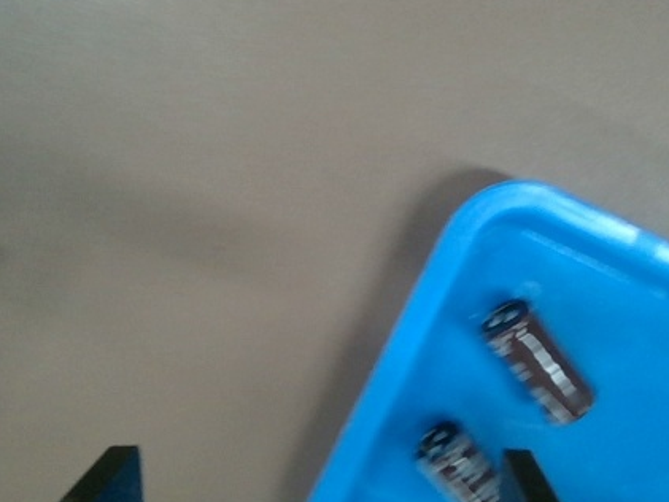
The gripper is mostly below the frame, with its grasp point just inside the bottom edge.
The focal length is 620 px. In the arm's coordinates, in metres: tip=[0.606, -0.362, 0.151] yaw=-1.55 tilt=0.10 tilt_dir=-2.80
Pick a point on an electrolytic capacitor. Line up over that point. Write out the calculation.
Electrolytic capacitor: pixel (515, 334)
Going straight down, the gripper lands at: (329, 314)
Error right in the picture ≈ 0.090 m
Error up in the picture ≈ -0.005 m
Picture right, in the arm's axes = (cos(yaw), sin(yaw)) = (cos(-1.55), sin(-1.55)) = (0.021, -1.000)
Picture up, in the arm's axes = (-sin(yaw), cos(yaw)) = (1.000, 0.021)
Move = error right × picture right + error up × picture up = 0.090 × (0.021, -1.000) + (-0.005) × (1.000, 0.021) = (-0.003, -0.090) m
New position = tip + move = (0.606, -0.362) + (-0.003, -0.090) = (0.603, -0.452) m
Length of the move = √((-0.003)² + (-0.090)²) = 0.090 m
Lined up before moving (within 0.02 m)? 0.090 ≥ 0.02, so no
